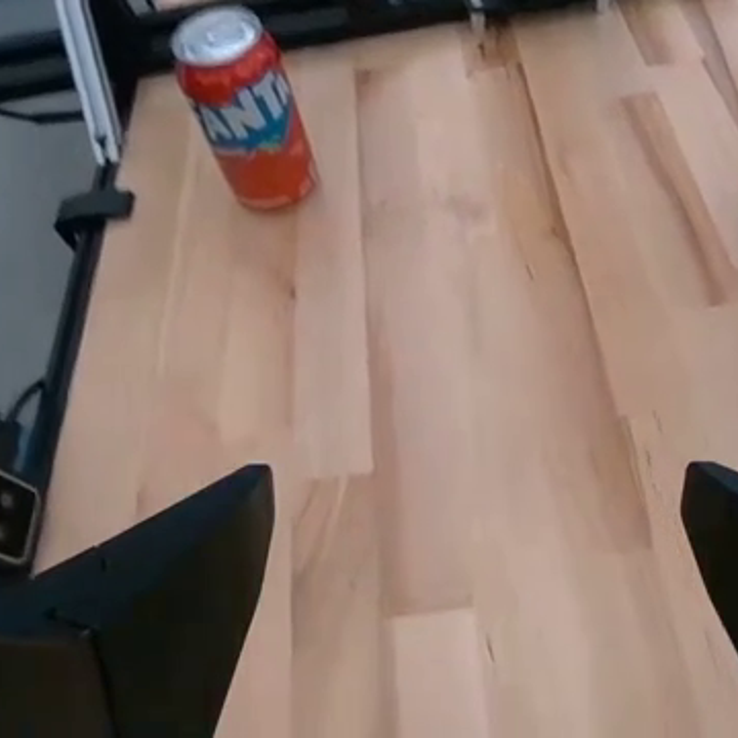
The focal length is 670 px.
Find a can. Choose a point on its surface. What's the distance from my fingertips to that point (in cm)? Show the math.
Where the fingertips would meet: pixel (489, 486), depth ≈ 10.9 cm
Can: pixel (234, 85), depth ≈ 39.5 cm
Forward = object depth - fingertip depth = 39.5 - 10.9 = 28.6 cm
Right of the fingertips ≈ -12.5 cm
Down from the fingertips ≈ -19.1 cm
Straight-line distance = √(forward² + right² + down²) = √(28.6² + (-12.5)² + (-19.1)²) = 36.6 cm
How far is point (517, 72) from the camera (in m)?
0.537
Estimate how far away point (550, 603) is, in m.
0.325
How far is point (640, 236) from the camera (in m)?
0.435
